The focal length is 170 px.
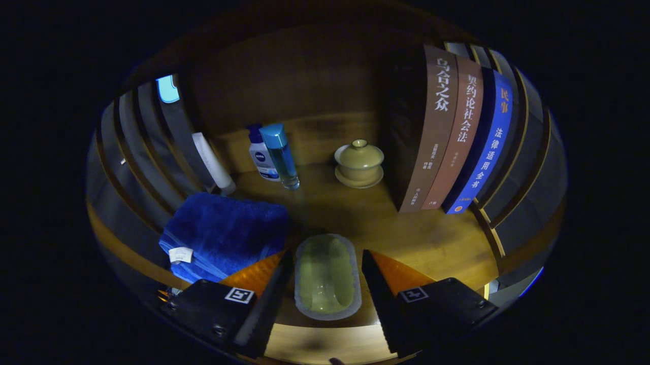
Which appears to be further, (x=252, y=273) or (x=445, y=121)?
(x=445, y=121)

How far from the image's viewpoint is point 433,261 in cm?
17.0

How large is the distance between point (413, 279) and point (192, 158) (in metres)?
0.40

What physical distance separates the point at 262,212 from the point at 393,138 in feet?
0.76

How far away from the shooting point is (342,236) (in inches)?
8.13

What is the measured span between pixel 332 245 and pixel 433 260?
0.468 ft

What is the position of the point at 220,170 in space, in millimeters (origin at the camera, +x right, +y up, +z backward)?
(-214, 43, -277)

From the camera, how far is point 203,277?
0.14 meters

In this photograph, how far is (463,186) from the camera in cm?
17.2

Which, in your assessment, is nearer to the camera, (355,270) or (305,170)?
(355,270)

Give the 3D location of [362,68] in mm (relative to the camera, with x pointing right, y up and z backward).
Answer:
(57, 234, -201)

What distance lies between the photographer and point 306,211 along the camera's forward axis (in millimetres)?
266

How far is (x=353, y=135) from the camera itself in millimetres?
310

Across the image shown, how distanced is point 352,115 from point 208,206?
0.30 meters

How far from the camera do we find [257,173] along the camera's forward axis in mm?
363

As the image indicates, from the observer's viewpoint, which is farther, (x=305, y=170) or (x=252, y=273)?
(x=305, y=170)

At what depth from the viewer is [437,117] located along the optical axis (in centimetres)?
12.2
